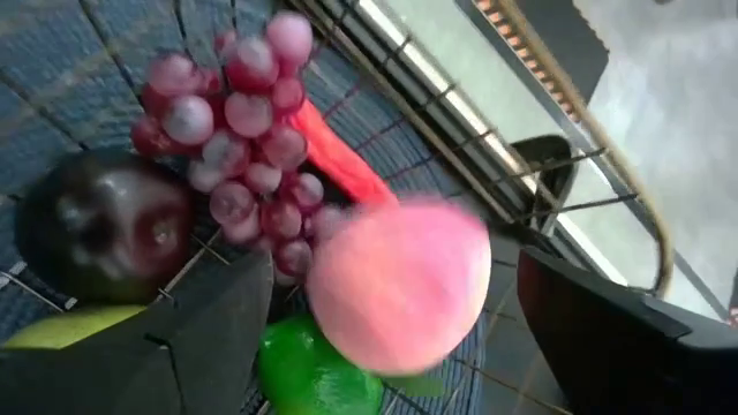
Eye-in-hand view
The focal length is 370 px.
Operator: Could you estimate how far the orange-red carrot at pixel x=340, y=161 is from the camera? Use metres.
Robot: 0.20 m.
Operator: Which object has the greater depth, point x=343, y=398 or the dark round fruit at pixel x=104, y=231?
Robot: Point x=343, y=398.
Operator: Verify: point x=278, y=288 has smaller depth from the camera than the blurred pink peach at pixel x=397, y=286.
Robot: No.
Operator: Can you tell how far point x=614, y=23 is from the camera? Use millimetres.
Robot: 1838 mm.
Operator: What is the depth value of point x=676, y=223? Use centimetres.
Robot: 186 cm.
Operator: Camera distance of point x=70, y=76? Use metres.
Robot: 0.17 m.
